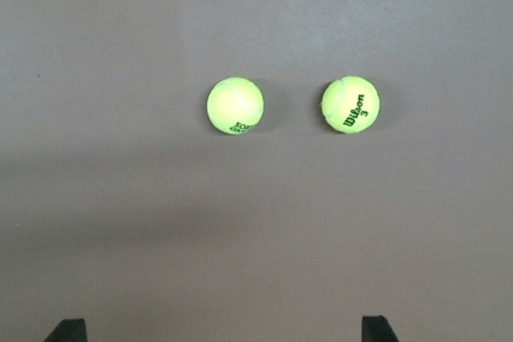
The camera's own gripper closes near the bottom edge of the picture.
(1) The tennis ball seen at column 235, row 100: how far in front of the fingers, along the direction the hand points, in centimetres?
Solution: 38.2 cm or so.
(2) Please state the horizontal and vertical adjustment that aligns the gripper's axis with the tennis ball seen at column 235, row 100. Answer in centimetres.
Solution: It's 0.9 cm to the left and 8.0 cm up.
